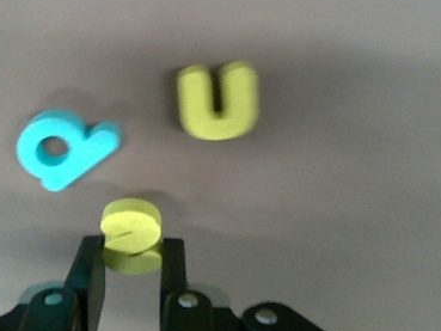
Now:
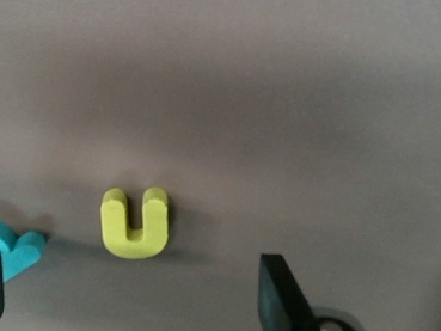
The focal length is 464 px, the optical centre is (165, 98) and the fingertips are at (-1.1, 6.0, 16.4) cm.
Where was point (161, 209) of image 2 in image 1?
[248, 78]
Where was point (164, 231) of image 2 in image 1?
[253, 104]
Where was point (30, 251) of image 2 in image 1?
[107, 138]
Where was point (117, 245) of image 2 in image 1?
[203, 125]
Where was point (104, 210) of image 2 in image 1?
[184, 86]
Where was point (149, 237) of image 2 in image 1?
[238, 113]
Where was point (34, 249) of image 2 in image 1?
[110, 135]
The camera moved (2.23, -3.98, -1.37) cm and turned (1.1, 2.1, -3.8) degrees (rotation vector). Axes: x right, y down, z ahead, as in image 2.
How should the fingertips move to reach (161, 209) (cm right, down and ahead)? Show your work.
Same point in image 1: (248, 78)
Lens distortion: small
Corrected for the turn = (248, 78) rotated by (-1.1, -2.1, 3.8) degrees = (231, 92)
Shift in y = 92 − 209 = -117 px
Pixels from centre = 92 − 98 = -6 px
Depth = (focal length × move down − pixels from centre × move ahead) ÷ shift = (464 × (-3.98) − (-6) × (-1.37)) ÷ (-117) = (-1846.72 − 8.22) ÷ (-117) = -1854.94 ÷ (-117) = 15.9 cm
Right of the camera = (x − centre x) × depth ÷ focal length = (161 − 165) × 15.9 ÷ 464 = -0.1 cm
Down from the camera = (y − centre y) × depth ÷ focal length = (209 − 98) × 15.9 ÷ 464 = 3.8 cm
Offset = (right, down, depth) − fingertips = (-0.1, 3.8, 15.9) − (-1.1, 6.0, 16.4) = (1.0, -2.2, -0.5) cm
If I closed now, would that point be between the fingertips? no
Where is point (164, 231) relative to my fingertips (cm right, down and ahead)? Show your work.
Same point in image 1: (253, 104)
Lens distortion: small
Corrected for the turn = (253, 104) rotated by (-1.1, -2.1, 3.8) degrees = (235, 118)
Shift in y = 118 − 231 = -113 px
Pixels from centre = 118 − 98 = 20 px
Depth = (focal length × move down − pixels from centre × move ahead) ÷ shift = (464 × (-3.98) − 20 × (-1.37)) ÷ (-113) = (-1846.72 − (-27.4)) ÷ (-113) = -1819.32 ÷ (-113) = 16.1 cm
Right of the camera = (x − centre x) × depth ÷ focal length = (164 − 165) × 16.1 ÷ 464 = 0.0 cm
Down from the camera = (y − centre y) × depth ÷ focal length = (231 − 98) × 16.1 ÷ 464 = 4.6 cm
Offset = (right, down, depth) − fingertips = (0.0, 4.6, 16.1) − (-1.1, 6.0, 16.4) = (1.1, -1.4, -0.3) cm
If I closed now, would that point be between the fingertips? maybe
